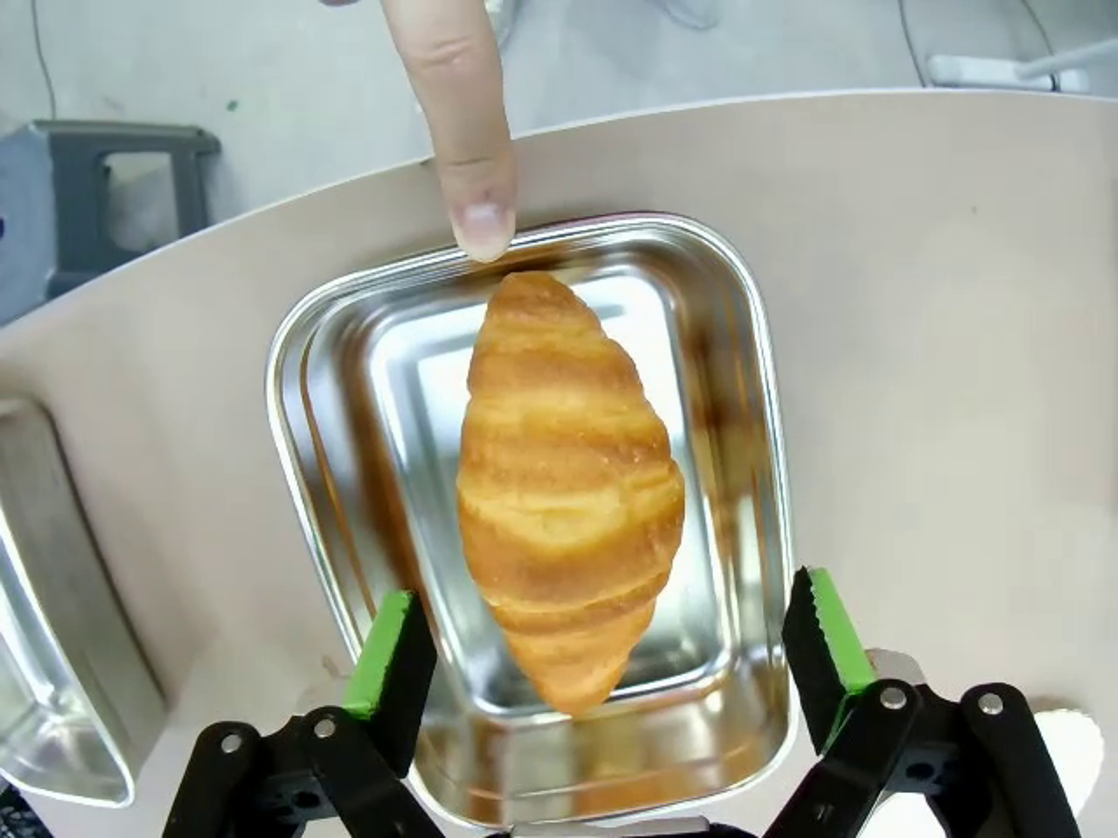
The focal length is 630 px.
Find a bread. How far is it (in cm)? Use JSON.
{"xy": [568, 491], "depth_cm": 14.2}
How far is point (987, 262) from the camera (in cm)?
18.8
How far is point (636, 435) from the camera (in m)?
0.147
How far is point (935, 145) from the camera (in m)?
0.178
